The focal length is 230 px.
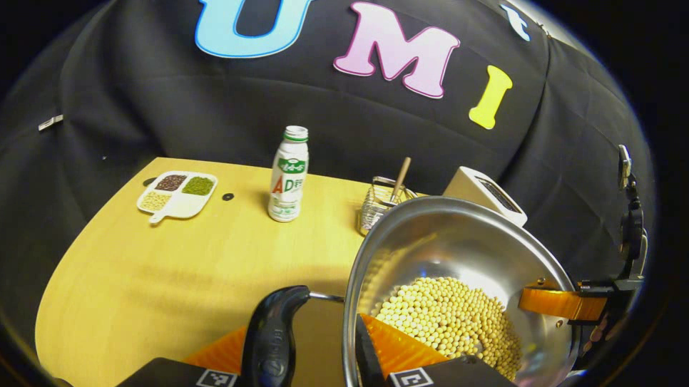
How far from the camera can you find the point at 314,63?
524 mm

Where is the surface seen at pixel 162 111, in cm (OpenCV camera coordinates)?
(-50.6, -29.4, 46.6)

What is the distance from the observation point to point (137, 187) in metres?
0.389

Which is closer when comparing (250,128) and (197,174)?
(197,174)

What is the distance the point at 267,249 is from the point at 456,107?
736 millimetres

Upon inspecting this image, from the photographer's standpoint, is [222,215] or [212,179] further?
[212,179]

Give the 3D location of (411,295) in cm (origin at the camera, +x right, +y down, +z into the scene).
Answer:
(6.7, 10.7, 19.1)

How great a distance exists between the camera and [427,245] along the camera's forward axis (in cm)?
21.3

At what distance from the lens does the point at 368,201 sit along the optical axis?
479mm

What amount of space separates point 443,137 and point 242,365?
32.45 inches

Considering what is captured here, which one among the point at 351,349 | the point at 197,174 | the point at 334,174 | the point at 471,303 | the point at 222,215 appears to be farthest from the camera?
the point at 334,174

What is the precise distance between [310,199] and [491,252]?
403 millimetres

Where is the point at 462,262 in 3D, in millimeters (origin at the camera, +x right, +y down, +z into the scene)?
(138, 84, 226)

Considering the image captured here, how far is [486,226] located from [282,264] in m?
0.305

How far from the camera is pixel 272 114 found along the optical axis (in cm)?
58.8

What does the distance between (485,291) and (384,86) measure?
0.615 m

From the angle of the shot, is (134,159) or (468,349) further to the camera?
(134,159)

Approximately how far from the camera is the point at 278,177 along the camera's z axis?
0.378 metres

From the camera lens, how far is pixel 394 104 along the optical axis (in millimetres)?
633

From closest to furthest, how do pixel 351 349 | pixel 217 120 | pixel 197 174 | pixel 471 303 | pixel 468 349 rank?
pixel 351 349, pixel 468 349, pixel 471 303, pixel 197 174, pixel 217 120

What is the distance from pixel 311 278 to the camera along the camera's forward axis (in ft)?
1.101

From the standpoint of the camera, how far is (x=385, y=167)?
2.492 feet

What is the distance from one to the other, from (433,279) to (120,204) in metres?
0.609
